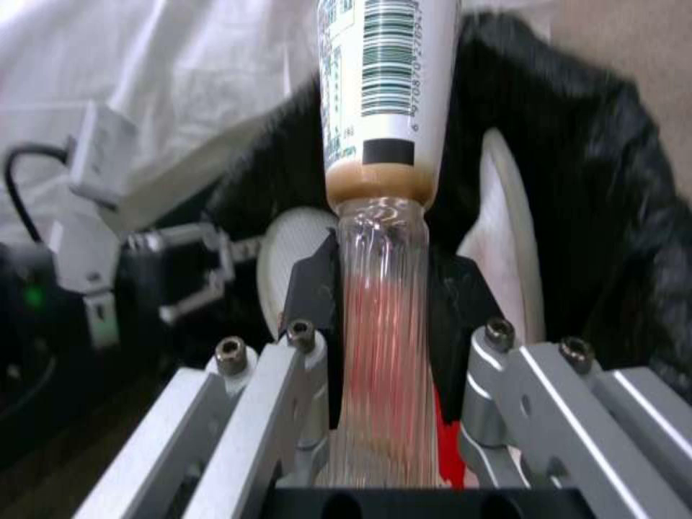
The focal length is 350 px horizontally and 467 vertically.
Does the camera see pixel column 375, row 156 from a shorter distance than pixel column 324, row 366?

no

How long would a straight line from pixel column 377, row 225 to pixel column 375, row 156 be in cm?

1.6 centimeters

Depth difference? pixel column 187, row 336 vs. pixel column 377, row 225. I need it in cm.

9.4 centimeters

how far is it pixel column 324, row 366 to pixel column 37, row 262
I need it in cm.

17.7 centimeters

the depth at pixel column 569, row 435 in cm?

5.9 centimeters

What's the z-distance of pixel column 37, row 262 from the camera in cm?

17.4 centimeters

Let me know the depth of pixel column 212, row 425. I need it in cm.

7.1 centimeters

